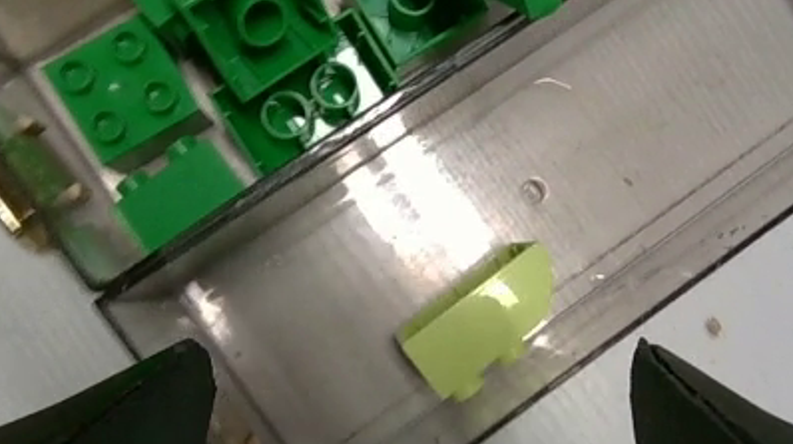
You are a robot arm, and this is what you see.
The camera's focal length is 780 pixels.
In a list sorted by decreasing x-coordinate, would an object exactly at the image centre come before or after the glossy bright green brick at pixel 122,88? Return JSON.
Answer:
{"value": "before"}
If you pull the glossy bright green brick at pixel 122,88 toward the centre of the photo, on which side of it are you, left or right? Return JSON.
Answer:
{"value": "right"}
